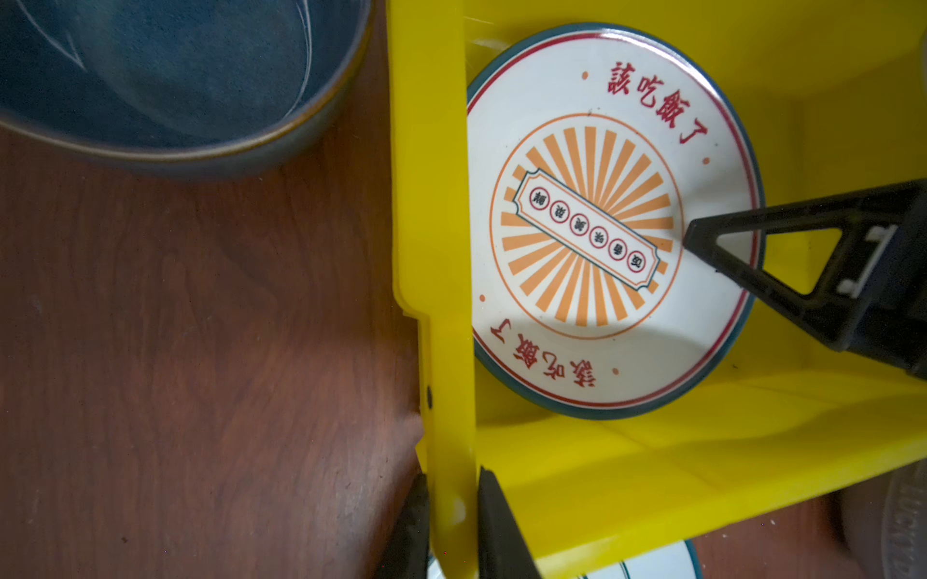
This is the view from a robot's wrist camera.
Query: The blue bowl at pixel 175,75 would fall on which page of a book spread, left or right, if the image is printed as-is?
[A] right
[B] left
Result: B
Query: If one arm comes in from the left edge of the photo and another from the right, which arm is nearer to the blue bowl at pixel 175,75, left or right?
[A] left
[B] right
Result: A
